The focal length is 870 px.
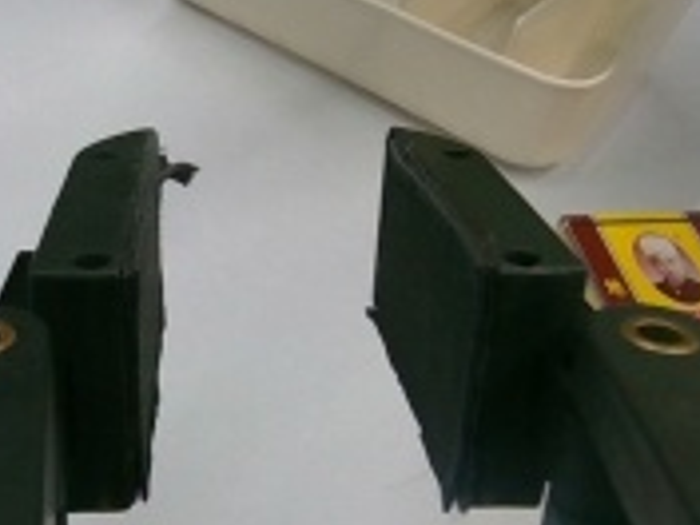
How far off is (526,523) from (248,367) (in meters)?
0.096

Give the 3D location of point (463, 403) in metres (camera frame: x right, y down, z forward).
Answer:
(0.011, 0.014, 0.088)

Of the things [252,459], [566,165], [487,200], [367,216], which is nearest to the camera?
[487,200]

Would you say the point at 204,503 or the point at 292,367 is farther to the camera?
the point at 292,367

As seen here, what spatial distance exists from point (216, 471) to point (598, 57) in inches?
10.90

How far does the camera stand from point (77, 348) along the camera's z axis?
78mm

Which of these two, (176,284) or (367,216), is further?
(367,216)

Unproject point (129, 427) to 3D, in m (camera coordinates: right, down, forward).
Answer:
(-0.021, 0.016, 0.082)

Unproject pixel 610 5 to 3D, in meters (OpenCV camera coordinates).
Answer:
(0.118, -0.119, 0.418)

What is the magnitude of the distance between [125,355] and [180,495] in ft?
0.587

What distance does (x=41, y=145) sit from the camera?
1.108ft

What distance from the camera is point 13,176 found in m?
0.322

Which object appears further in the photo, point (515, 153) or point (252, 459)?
point (515, 153)

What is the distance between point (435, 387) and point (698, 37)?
0.444 metres

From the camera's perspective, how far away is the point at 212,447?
0.851 ft

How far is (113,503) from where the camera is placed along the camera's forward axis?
0.084 meters

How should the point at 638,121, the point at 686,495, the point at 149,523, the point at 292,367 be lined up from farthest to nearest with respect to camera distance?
the point at 638,121
the point at 292,367
the point at 149,523
the point at 686,495

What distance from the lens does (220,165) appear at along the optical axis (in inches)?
13.70

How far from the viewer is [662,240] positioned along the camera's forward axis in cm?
32.6

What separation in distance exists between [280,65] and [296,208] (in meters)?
0.096

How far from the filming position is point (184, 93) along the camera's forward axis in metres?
0.377

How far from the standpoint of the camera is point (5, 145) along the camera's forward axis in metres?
0.334
